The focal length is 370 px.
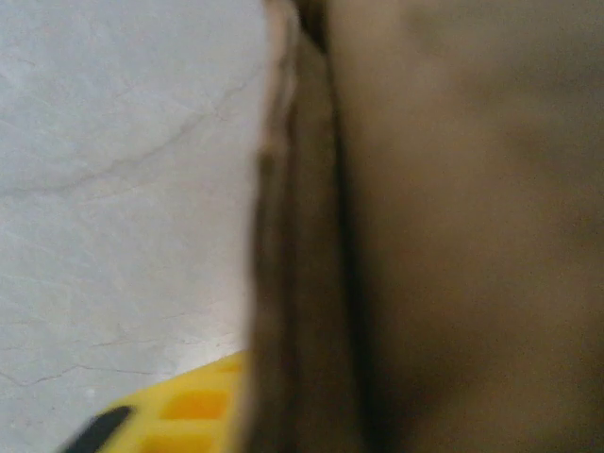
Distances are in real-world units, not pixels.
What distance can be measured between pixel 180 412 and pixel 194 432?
0.064 feet

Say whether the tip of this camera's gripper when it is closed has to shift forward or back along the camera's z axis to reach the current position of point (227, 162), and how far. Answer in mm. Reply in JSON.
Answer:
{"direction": "forward", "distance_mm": 152}

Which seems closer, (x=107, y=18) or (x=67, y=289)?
(x=107, y=18)

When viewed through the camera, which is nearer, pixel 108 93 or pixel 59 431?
pixel 108 93

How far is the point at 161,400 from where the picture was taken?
0.066 metres

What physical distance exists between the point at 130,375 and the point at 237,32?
0.239 m

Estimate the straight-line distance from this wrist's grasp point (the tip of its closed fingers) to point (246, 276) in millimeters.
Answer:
173

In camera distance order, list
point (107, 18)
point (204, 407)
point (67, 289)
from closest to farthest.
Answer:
point (204, 407) → point (107, 18) → point (67, 289)

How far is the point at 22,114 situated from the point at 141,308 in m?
0.136

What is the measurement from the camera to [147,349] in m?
0.254

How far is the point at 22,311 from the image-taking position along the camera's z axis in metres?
0.231

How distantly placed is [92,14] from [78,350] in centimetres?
20.9

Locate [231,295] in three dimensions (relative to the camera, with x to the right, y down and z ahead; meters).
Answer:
(-0.046, 0.048, 0.261)

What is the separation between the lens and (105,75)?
0.219 metres

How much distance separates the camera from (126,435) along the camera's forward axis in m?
0.055

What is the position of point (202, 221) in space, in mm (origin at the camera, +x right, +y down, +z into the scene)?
(-63, -4, 248)

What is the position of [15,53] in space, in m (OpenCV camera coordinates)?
(-0.159, -0.098, 0.207)

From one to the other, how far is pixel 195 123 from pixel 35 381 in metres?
0.198

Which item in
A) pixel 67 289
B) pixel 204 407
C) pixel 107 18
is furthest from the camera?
pixel 67 289

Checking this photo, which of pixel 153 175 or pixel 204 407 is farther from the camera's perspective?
pixel 153 175

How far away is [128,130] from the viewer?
227mm

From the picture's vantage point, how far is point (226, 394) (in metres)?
0.067

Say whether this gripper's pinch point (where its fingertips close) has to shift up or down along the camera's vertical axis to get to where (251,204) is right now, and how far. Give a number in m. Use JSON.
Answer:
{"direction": "up", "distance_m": 0.051}

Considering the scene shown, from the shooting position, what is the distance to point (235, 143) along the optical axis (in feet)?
0.801

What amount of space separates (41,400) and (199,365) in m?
0.103

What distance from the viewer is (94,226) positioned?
0.232m

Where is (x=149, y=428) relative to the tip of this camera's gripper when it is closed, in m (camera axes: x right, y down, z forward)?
(-0.024, -0.004, -0.035)
